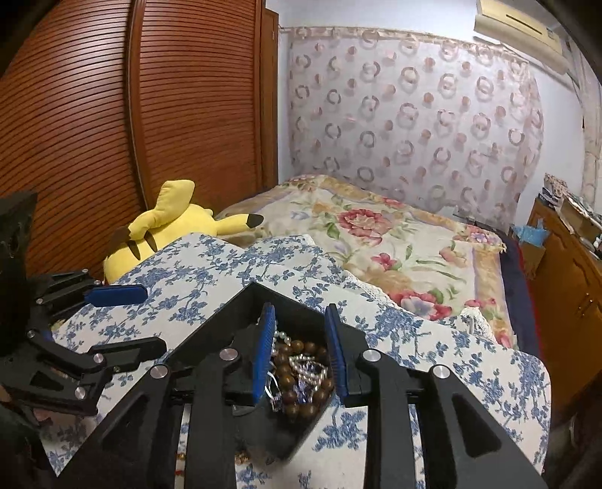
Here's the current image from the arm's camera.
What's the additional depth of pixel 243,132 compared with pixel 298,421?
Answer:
91.7 cm
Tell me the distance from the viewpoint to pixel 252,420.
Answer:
16.9 cm
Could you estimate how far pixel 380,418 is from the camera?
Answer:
5.0 cm
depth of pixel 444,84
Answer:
116.1 cm
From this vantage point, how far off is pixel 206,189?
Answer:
100.6 cm
